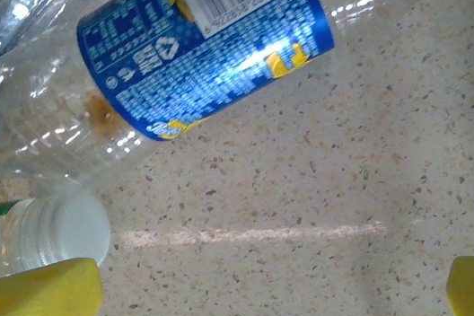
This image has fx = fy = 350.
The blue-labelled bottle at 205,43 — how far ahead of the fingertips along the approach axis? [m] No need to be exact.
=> 0.05 metres
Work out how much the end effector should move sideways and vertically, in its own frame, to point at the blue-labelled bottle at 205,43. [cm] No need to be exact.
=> Left: 2 centimetres / up: 5 centimetres
